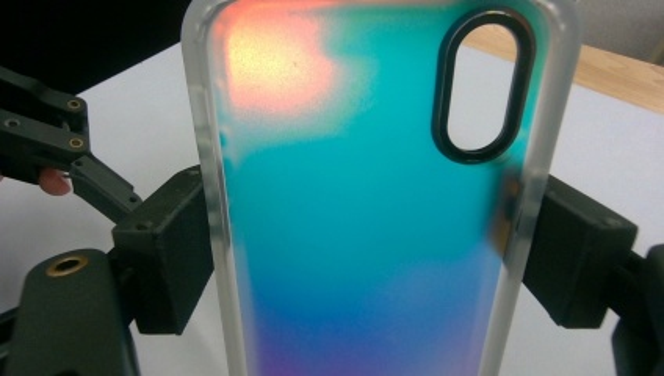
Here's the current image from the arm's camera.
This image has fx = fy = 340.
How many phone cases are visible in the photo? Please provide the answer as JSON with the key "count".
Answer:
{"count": 1}
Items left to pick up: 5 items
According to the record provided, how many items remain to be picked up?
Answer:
There are 5 items left to pick up.
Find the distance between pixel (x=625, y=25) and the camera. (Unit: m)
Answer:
1.452 meters.
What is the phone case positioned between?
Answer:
The phone case is between the two dark jaws of the gripper.
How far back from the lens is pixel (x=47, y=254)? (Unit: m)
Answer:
0.268 meters.
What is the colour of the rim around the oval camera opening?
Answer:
Black
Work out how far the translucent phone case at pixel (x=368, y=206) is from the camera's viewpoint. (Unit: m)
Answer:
0.073 meters.
